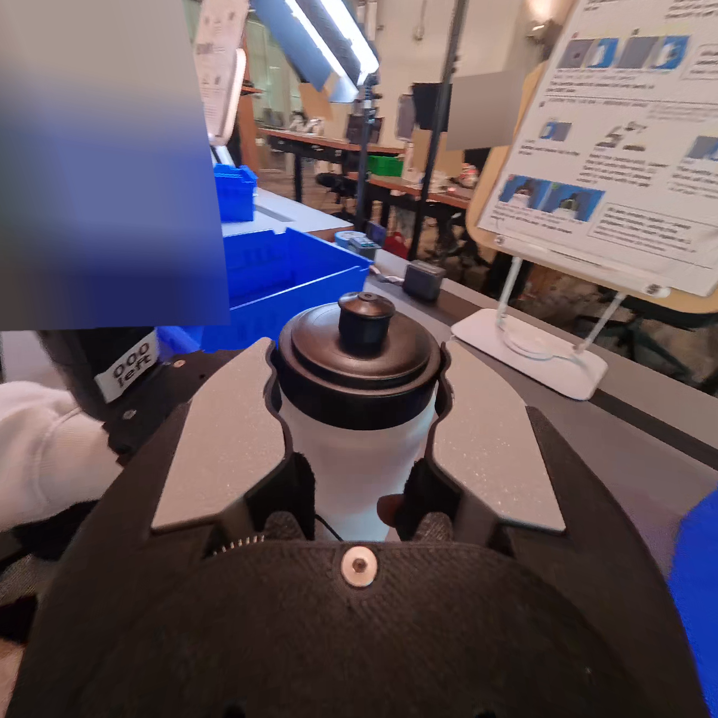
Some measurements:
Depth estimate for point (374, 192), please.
86.5 inches

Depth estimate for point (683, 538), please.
10.6 inches

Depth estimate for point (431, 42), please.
161.0 inches

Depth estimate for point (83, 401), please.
6.3 inches

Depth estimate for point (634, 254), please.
14.4 inches

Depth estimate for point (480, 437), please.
3.1 inches

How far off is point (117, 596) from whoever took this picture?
1.9 inches

